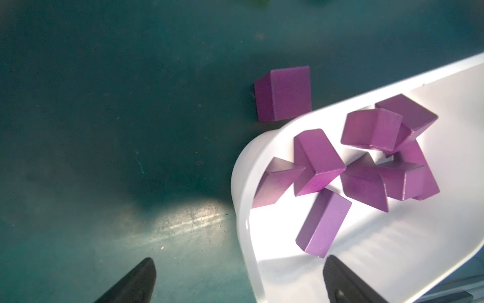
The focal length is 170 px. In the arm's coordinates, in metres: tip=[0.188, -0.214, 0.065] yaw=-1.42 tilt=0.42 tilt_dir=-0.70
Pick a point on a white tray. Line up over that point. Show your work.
White tray: pixel (402, 248)
Where the gripper would land: (238, 260)
Gap right in the picture ≈ 0.180 m
Gap up in the picture ≈ -0.045 m, after correcting for the viewing angle (in raw pixels, the point is above the landing spot)
Picture right, in the arm's axes = (cos(yaw), sin(yaw)) = (cos(-1.42), sin(-1.42)) = (0.150, -0.989)
Picture up, in the arm's axes = (-sin(yaw), cos(yaw)) = (0.989, 0.150)
Move = gap right × picture right + gap up × picture up = 0.180 × (0.150, -0.989) + (-0.045) × (0.989, 0.150) = (-0.018, -0.185) m
Goal = tip + move = (0.188, -0.214) + (-0.018, -0.185) = (0.170, -0.399) m
Length of the move = √((-0.018)² + (-0.185)²) = 0.186 m
Lined up to begin with (within 0.02 m)? 0.186 ≥ 0.02, so no
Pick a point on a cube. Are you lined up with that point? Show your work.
Cube: pixel (283, 89)
Where the gripper would land: (238, 260)
Gap right in the picture ≈ 0.038 m
Gap up in the picture ≈ 0.091 m
Picture right, in the arm's axes = (cos(yaw), sin(yaw)) = (cos(-1.42), sin(-1.42)) = (0.150, -0.989)
Picture up, in the arm's axes = (-sin(yaw), cos(yaw)) = (0.989, 0.150)
Move = gap right × picture right + gap up × picture up = 0.038 × (0.150, -0.989) + 0.091 × (0.989, 0.150) = (0.096, -0.024) m
Goal = tip + move = (0.188, -0.214) + (0.096, -0.024) = (0.284, -0.238) m
Length of the move = √(0.096² + (-0.024)²) = 0.099 m
Lined up (within 0.02 m)? 0.099 ≥ 0.02, so no
